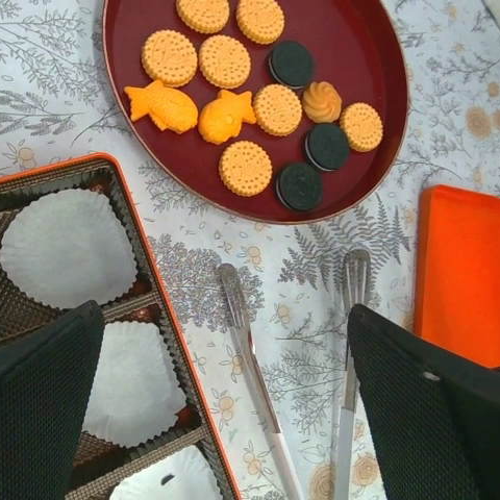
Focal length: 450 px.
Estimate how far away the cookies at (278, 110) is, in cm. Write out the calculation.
True size ≈ 4.9 cm
Edges: (278, 84), (278, 135)
Size in the image = 135 - 84 = 51 px
Depth = focal length × true size / size in the image = 450 × 4.9 / 51 = 43.2 cm
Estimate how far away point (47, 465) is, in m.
0.105
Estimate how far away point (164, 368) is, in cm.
35.3
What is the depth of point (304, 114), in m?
0.433
